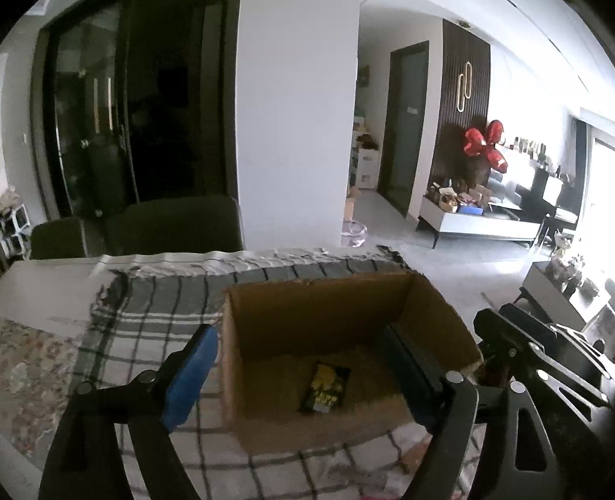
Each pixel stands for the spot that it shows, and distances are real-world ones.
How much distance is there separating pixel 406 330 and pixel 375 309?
0.058 m

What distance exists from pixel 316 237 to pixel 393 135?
2.320m

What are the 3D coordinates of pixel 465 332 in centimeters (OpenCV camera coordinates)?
(16.0, 8.1, 20.2)

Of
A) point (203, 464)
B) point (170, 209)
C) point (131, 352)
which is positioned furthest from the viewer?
point (170, 209)

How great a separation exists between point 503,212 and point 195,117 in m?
3.105

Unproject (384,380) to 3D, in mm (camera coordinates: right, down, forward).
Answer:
(110, 181, 300)

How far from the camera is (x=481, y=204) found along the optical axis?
2.018 metres

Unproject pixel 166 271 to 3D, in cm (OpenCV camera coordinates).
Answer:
(-31.8, 4.5, 49.2)

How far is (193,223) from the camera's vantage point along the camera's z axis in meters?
0.594

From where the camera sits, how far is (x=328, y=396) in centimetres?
26.9

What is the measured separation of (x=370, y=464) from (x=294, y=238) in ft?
4.289

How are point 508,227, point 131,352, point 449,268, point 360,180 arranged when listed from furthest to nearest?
point 360,180 > point 508,227 > point 449,268 > point 131,352

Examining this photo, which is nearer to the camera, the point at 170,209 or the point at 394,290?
the point at 394,290

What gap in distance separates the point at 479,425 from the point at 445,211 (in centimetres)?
203.3

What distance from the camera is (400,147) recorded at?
2746 millimetres

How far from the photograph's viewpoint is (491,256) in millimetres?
2097

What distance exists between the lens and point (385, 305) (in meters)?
0.301

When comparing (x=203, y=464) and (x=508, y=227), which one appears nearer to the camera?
(x=203, y=464)

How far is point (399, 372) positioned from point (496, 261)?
2781 millimetres

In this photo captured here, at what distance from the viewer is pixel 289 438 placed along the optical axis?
0.544 feet

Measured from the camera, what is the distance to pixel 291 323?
0.285 meters

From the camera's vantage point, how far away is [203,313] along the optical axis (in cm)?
40.2

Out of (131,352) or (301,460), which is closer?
(301,460)
